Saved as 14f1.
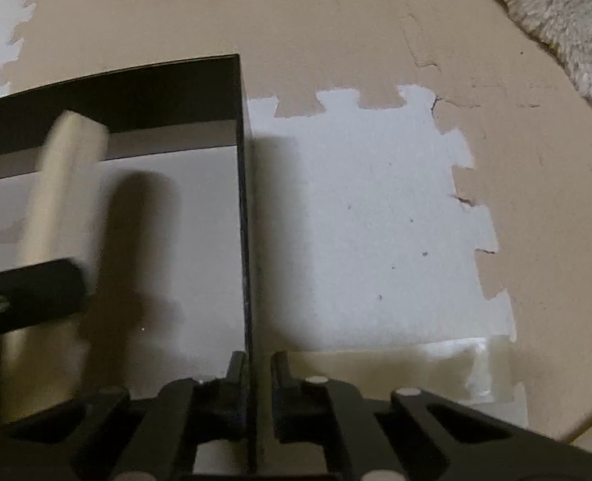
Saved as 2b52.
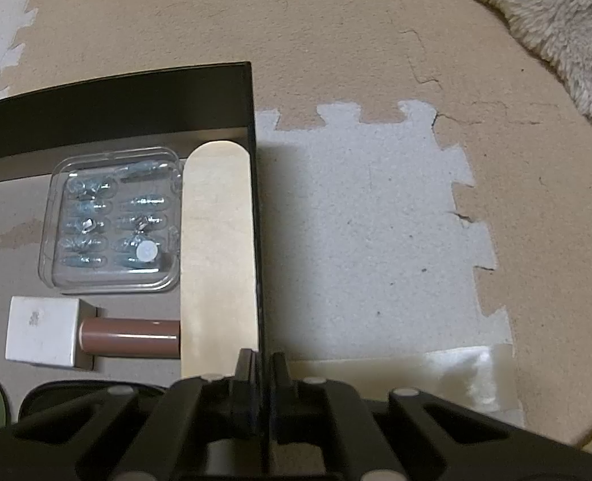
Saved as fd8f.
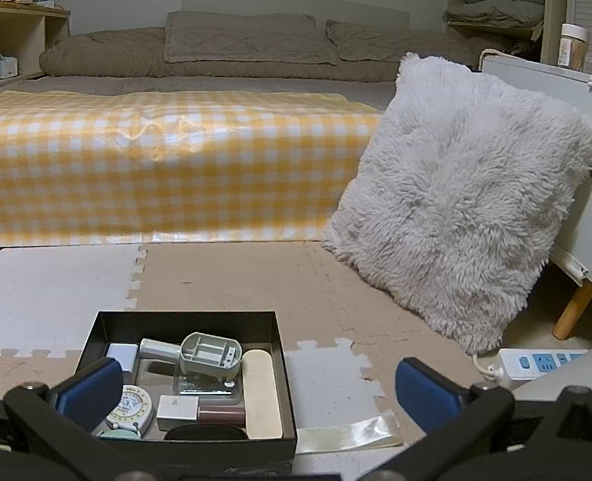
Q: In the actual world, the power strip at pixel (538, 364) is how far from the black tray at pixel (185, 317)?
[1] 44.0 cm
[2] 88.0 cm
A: 1
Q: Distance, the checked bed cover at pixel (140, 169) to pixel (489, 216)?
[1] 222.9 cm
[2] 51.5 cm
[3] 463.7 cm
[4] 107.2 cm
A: 2
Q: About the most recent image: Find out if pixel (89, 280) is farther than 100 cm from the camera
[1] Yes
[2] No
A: 2
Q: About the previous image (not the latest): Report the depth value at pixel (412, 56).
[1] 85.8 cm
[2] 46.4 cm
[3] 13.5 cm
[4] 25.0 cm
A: 4
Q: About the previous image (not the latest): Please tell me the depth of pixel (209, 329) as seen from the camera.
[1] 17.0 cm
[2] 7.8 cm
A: 1
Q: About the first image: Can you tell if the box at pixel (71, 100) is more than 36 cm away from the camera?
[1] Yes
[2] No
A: 2
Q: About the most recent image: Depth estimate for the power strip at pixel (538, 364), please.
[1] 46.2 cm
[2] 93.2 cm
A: 1
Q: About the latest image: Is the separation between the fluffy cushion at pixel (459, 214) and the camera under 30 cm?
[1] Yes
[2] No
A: 2
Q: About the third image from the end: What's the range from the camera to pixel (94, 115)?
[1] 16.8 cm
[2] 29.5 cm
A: 1
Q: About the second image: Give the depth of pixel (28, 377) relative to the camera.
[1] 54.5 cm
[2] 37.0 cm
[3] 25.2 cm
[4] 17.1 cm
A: 4
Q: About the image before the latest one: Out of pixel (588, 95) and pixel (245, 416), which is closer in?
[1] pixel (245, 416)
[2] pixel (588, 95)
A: 1
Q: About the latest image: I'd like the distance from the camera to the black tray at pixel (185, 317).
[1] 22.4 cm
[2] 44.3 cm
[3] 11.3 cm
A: 2
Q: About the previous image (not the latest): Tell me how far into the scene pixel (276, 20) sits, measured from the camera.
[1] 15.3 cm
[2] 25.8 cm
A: 2
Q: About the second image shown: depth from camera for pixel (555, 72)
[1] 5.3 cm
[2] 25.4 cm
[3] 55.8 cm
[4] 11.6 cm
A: 2
